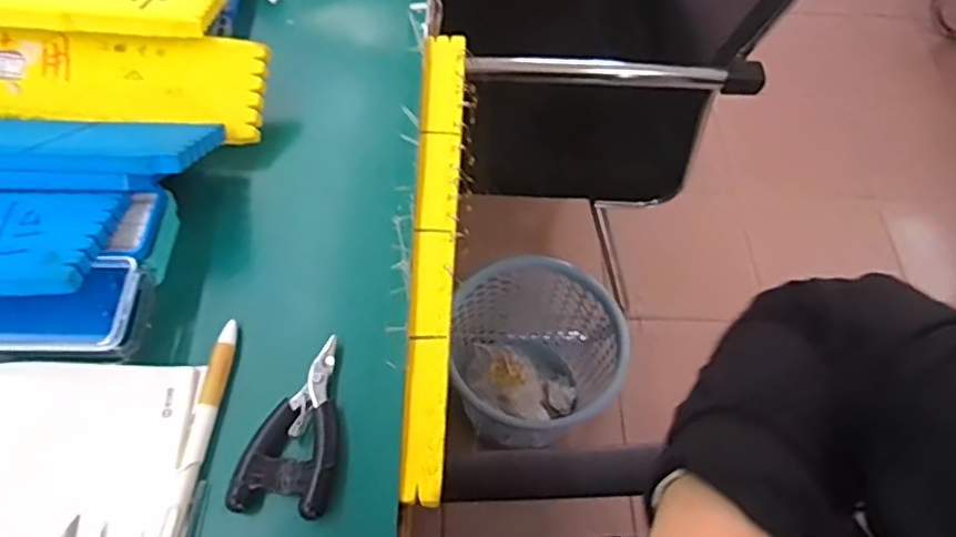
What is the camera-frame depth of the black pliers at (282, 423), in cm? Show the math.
Edge pixels: (334, 334), (230, 510)
Actual span across the line of sight ≈ 10.8 cm
Span in pixels = sqrt((334 - 230)^2 + (510 - 334)^2) = 204 px
Focal length ≈ 670 px
Distance from the camera = focal length * actual span / span in pixels = 670 * 10.8 / 204 = 35.5 cm
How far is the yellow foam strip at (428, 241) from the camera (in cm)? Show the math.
Edge pixels: (446, 35), (419, 502)
Actual span across the line of sight ≈ 30.4 cm
Span in pixels = sqrt((446 - 419)^2 + (502 - 35)^2) = 468 px
Distance from the camera = focal length * actual span / span in pixels = 670 * 30.4 / 468 = 43.5 cm
